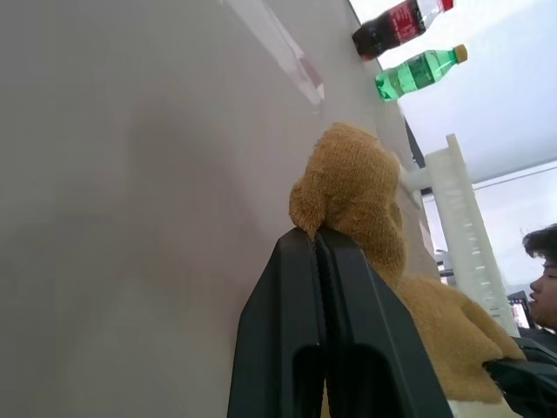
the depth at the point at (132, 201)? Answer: roughly 119 mm
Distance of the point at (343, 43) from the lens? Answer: roughly 530 mm
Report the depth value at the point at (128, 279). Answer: roughly 109 mm
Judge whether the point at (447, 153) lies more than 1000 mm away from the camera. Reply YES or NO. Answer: NO
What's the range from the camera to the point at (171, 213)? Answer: roughly 132 mm
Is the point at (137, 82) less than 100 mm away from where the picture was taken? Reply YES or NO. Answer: NO
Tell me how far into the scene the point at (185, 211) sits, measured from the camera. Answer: roughly 139 mm
